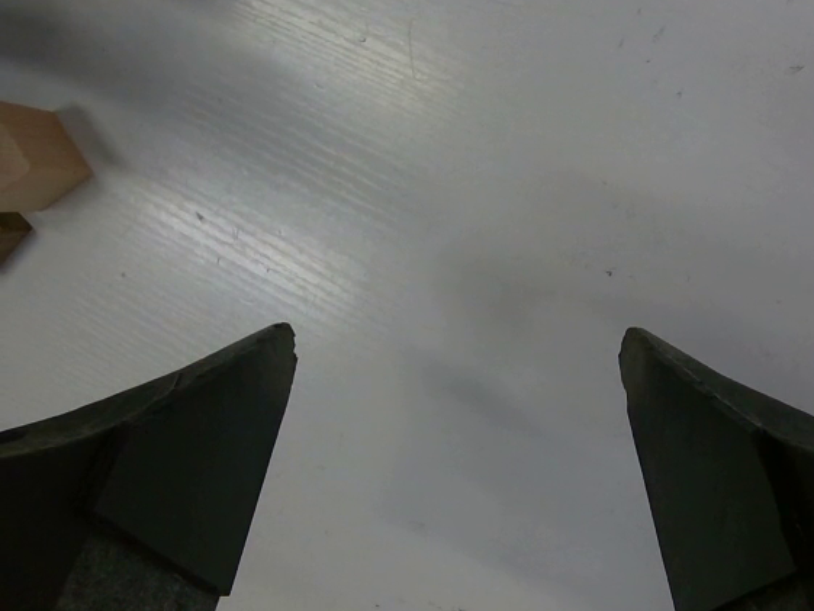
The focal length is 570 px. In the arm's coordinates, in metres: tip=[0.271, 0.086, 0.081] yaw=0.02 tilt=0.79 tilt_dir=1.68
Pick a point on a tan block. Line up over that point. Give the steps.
Tan block: pixel (44, 166)
Where the gripper would land: (480, 298)
Error right in the picture ~ -0.158 m
Error up in the picture ~ 0.051 m
Picture right, in the arm's axes = (cos(yaw), sin(yaw)) = (cos(0.02), sin(0.02)) = (1.000, 0.020)
Picture up, in the arm's axes = (-sin(yaw), cos(yaw)) = (-0.020, 1.000)
Move = error right * picture right + error up * picture up = -0.158 * (1.000, 0.020) + 0.051 * (-0.020, 1.000) = (-0.159, 0.048) m
Target = tip + move = (0.271, 0.086) + (-0.159, 0.048) = (0.112, 0.134) m
Length of the move = sqrt((-0.159)**2 + 0.048**2) = 0.166 m
Lined up to begin with (within 0.02 m)? 0.166 >= 0.02, so no
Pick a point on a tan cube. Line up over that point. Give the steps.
Tan cube: pixel (15, 227)
Where the gripper would land: (480, 298)
Error right in the picture ~ -0.188 m
Error up in the picture ~ 0.028 m
Picture right, in the arm's axes = (cos(yaw), sin(yaw)) = (cos(0.02), sin(0.02)) = (1.000, 0.020)
Picture up, in the arm's axes = (-sin(yaw), cos(yaw)) = (-0.020, 1.000)
Move = error right * picture right + error up * picture up = -0.188 * (1.000, 0.020) + 0.028 * (-0.020, 1.000) = (-0.189, 0.024) m
Target = tip + move = (0.271, 0.086) + (-0.189, 0.024) = (0.082, 0.110) m
Length of the move = sqrt((-0.189)**2 + 0.024**2) = 0.191 m
Lined up to begin with (within 0.02 m)? 0.191 >= 0.02, so no
